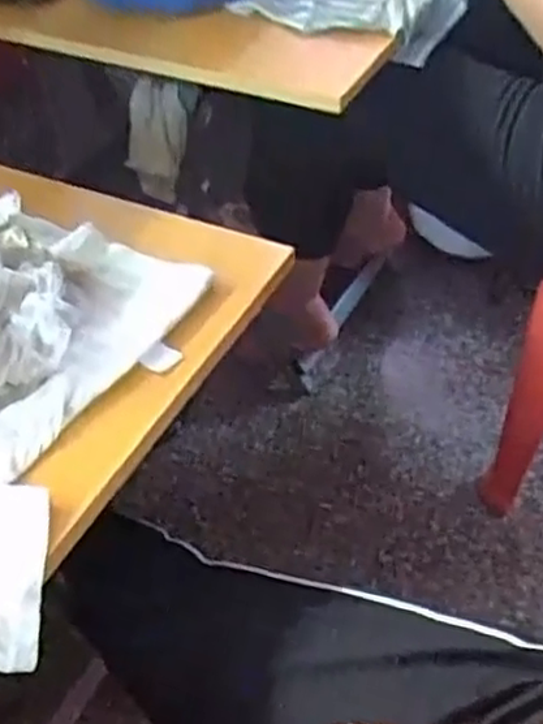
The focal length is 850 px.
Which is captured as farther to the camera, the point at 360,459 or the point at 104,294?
the point at 360,459

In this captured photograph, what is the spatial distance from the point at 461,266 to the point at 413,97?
0.440m

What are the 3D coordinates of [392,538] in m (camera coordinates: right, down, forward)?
(0.149, 0.217, 1.027)

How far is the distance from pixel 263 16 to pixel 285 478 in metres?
0.549

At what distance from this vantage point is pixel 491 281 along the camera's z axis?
3.988 feet

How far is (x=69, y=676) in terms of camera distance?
793 millimetres

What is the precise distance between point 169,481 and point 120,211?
47.4 centimetres

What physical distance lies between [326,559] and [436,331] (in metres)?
0.431

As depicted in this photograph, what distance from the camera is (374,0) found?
0.800 metres

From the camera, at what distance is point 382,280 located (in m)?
1.281

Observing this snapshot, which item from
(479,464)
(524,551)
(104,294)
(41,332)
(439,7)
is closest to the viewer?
(41,332)

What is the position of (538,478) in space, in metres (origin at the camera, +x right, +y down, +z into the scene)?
(0.338, 0.148, 1.058)

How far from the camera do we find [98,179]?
103.2 centimetres

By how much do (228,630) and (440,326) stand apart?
0.706 metres

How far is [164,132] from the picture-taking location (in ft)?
3.247

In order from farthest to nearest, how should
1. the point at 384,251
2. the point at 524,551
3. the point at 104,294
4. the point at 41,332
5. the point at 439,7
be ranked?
the point at 384,251 > the point at 524,551 > the point at 439,7 > the point at 104,294 > the point at 41,332

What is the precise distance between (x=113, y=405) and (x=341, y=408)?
673 mm

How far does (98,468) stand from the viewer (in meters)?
0.492

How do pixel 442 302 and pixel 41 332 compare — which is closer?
pixel 41 332

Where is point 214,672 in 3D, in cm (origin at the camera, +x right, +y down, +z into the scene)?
(-4.9, 26.4, 70.8)

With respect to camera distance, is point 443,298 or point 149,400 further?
point 443,298

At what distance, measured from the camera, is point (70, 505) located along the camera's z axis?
1.557ft

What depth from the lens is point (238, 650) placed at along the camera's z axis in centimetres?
70.8
